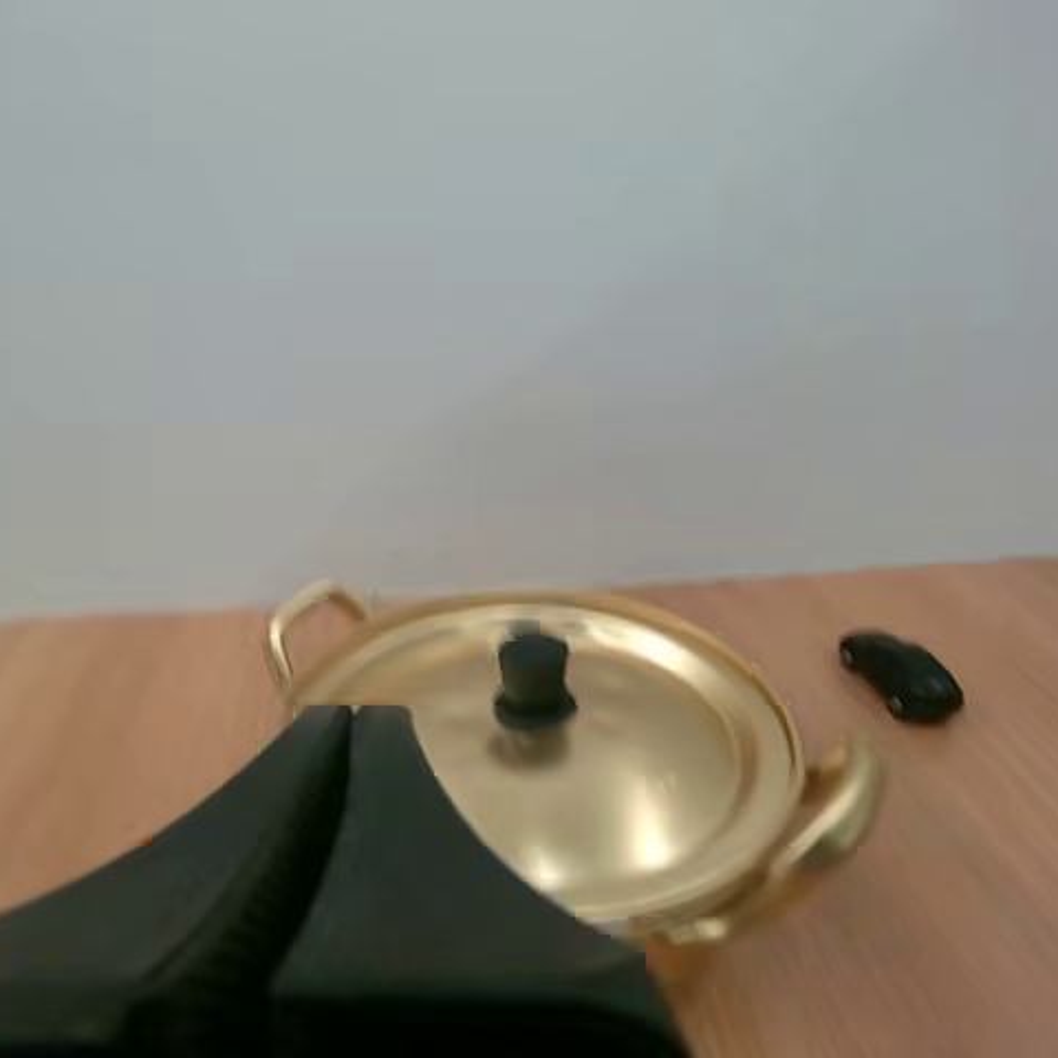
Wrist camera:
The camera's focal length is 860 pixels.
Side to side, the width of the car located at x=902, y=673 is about 3 cm.
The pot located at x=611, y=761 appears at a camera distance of 26 cm.
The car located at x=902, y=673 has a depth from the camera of 40 cm.
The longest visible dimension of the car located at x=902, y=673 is 6 cm.
